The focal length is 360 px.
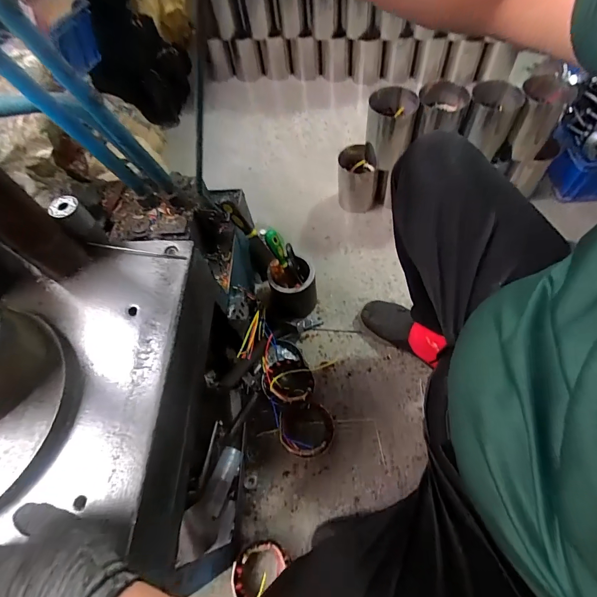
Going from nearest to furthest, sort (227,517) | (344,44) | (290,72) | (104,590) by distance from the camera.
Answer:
(104,590)
(227,517)
(344,44)
(290,72)

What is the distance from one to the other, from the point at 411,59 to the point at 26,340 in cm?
152.4

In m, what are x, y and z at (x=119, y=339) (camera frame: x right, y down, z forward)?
(-0.232, 0.053, 0.481)

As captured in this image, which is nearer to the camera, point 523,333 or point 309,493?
point 523,333

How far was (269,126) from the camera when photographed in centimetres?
135.2

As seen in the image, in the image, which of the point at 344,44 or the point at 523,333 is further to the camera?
the point at 344,44

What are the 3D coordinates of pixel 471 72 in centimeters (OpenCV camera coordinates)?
(68.5, -89.1, 135.7)

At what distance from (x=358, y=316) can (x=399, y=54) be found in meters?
1.057

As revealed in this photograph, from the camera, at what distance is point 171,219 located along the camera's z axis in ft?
2.247

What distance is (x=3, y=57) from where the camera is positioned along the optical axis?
17.63 inches

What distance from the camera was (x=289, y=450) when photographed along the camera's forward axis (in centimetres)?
76.4

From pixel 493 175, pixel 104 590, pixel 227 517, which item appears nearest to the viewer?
pixel 104 590

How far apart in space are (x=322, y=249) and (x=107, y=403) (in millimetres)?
722

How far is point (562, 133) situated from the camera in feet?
3.164

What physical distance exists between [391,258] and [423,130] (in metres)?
0.334

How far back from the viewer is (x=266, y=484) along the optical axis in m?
0.773

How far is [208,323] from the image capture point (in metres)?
0.634

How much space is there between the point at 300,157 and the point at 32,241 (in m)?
0.951

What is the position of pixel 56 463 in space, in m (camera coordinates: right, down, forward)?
(-0.267, 0.183, 0.415)

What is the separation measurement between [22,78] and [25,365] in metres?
0.364

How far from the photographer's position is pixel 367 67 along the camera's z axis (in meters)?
1.359

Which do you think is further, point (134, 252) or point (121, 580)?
point (134, 252)

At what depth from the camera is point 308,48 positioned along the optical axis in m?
1.371
